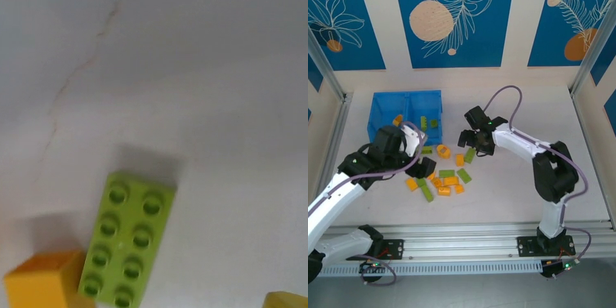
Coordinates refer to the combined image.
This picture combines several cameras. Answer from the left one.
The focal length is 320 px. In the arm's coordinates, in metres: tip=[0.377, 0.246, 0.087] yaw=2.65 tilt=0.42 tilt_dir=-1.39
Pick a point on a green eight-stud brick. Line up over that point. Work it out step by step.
Green eight-stud brick: pixel (127, 241)
Spot straight below the gripper: (148, 247)
Gap right in the picture ≈ -0.010 m
Gap up in the picture ≈ 0.002 m
Picture right, in the arm's axes = (cos(yaw), sin(yaw)) = (cos(2.65), sin(2.65)) = (-0.882, 0.472)
Picture up, in the arm's axes = (-sin(yaw), cos(yaw)) = (-0.472, -0.882)
Move = gap right × picture right + gap up × picture up = -0.010 × (-0.882, 0.472) + 0.002 × (-0.472, -0.882) = (0.008, -0.006) m
New position = tip + move = (0.377, 0.246) + (0.008, -0.006) = (0.385, 0.240) m
Distance to move = √(0.008² + (-0.006)²) = 0.010 m
Already lined up (within 0.02 m)? 0.010 < 0.02, so yes
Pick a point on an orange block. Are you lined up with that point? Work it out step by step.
Orange block: pixel (46, 301)
Spot straight below the gripper: (148, 247)
Gap right in the picture ≈ -0.047 m
Gap up in the picture ≈ -0.027 m
Picture right, in the arm's axes = (cos(yaw), sin(yaw)) = (cos(2.65), sin(2.65)) = (-0.882, 0.472)
Picture up, in the arm's axes = (-sin(yaw), cos(yaw)) = (-0.472, -0.882)
Move = gap right × picture right + gap up × picture up = -0.047 × (-0.882, 0.472) + (-0.027) × (-0.472, -0.882) = (0.054, 0.002) m
New position = tip + move = (0.377, 0.246) + (0.054, 0.002) = (0.431, 0.248) m
Distance to move = √(0.054² + 0.002²) = 0.054 m
Lined up (within 0.02 m)? 0.054 ≥ 0.02, so no
